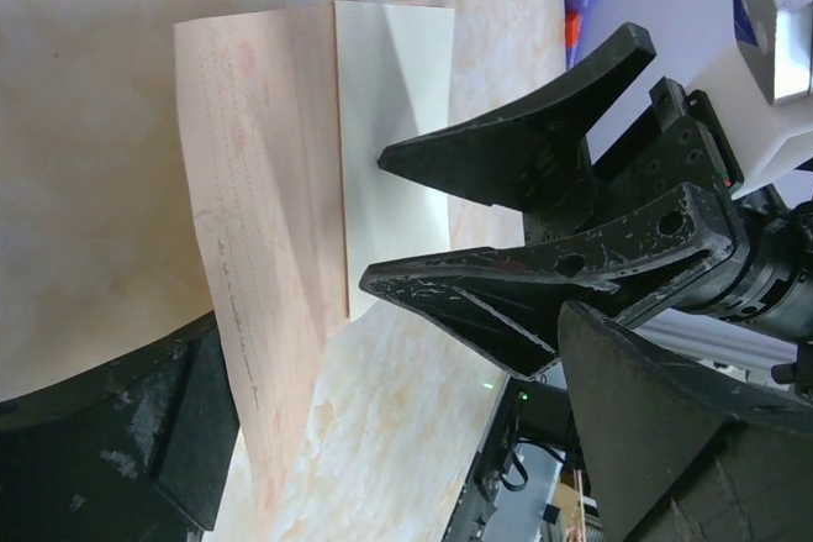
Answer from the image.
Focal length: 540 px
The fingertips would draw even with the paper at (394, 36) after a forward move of fifteen centimetres.
